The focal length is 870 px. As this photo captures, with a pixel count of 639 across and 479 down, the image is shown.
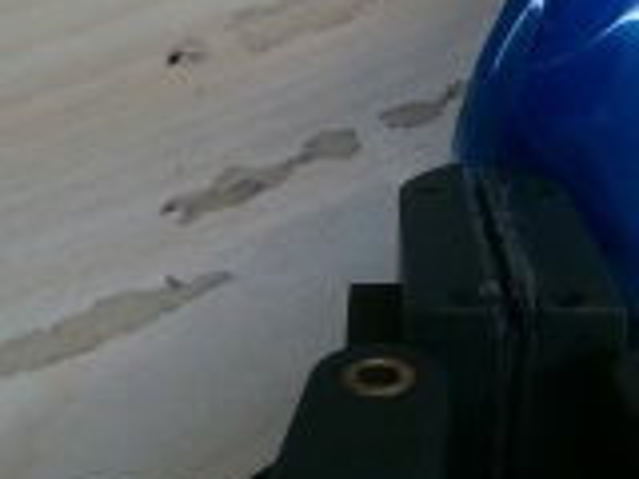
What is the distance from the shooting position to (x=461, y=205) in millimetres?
91

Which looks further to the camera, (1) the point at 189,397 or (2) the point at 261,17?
(2) the point at 261,17

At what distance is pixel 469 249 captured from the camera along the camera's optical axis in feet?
0.275

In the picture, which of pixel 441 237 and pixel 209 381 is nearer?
pixel 441 237

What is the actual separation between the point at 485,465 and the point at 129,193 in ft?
0.225

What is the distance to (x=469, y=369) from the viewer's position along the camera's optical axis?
0.250ft

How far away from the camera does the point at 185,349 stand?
0.118 metres

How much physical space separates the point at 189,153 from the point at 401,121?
0.032 meters

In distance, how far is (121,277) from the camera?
0.122 m

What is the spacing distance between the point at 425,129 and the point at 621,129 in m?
0.041

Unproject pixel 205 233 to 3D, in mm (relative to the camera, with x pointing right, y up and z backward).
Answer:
(-16, 1, -124)

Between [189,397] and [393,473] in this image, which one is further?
[189,397]

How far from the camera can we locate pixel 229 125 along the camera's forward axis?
0.427ft

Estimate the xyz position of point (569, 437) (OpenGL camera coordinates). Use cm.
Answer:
(2.2, -1.8, -7.7)

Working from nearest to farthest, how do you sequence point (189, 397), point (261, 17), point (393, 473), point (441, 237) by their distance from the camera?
1. point (393, 473)
2. point (441, 237)
3. point (189, 397)
4. point (261, 17)

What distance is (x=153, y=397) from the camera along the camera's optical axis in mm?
116

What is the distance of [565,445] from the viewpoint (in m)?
0.077

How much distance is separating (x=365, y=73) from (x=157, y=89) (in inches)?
1.24

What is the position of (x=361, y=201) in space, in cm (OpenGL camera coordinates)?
(0.6, 0.6, -12.6)

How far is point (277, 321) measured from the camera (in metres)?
0.119

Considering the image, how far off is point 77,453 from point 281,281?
1.32 inches

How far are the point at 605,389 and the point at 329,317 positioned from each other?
0.177ft

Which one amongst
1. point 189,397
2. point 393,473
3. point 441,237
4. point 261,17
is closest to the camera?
point 393,473
